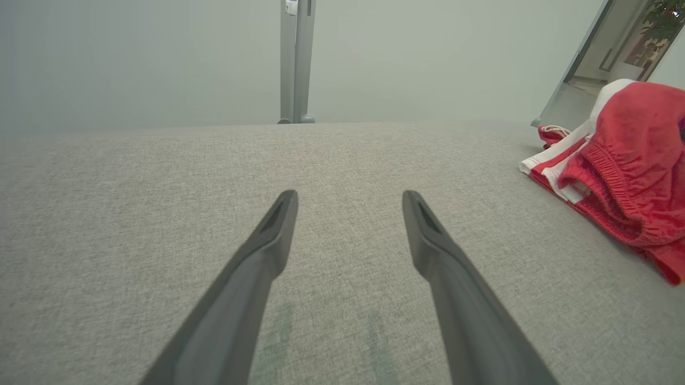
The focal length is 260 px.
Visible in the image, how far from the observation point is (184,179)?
0.20m

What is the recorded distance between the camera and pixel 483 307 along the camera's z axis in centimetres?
6.4

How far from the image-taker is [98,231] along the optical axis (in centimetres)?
15.0

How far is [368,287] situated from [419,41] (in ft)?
2.07

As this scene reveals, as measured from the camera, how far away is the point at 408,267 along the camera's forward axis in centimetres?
16.7

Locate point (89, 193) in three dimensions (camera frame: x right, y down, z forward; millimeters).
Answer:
(-175, 6, 172)

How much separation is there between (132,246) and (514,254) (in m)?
0.25

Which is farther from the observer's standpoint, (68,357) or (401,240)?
(401,240)

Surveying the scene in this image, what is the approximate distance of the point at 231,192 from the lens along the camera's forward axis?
0.20 meters

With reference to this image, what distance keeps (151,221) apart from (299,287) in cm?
10.5

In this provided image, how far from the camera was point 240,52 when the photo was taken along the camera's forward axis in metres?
0.49

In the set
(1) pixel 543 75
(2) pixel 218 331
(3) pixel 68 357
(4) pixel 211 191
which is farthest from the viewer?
(1) pixel 543 75

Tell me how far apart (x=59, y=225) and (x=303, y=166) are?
16.8 centimetres

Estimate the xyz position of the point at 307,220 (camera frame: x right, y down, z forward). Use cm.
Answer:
(-2.5, 2.5, 18.5)

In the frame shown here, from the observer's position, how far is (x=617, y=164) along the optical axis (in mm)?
231

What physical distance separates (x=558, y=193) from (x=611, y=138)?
6.9 centimetres

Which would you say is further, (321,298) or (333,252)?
(333,252)

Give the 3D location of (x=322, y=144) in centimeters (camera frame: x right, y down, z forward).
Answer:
(-2.1, -4.4, 27.9)

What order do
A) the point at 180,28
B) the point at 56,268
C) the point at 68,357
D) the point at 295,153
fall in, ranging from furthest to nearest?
the point at 180,28 > the point at 295,153 > the point at 56,268 > the point at 68,357

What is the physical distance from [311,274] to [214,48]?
0.48m

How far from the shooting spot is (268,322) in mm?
127

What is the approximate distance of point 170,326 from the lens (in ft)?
0.39

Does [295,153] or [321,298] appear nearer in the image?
[321,298]
